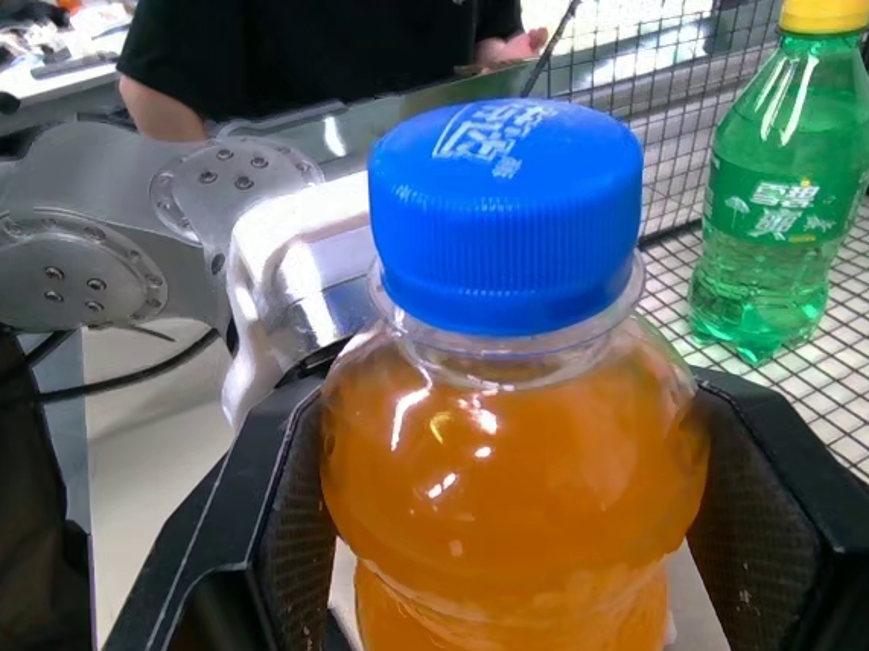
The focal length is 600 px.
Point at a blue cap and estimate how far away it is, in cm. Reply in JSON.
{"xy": [502, 196], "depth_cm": 5.6}
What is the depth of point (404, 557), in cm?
7.6
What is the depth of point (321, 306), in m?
0.126
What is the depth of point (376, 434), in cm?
7.7
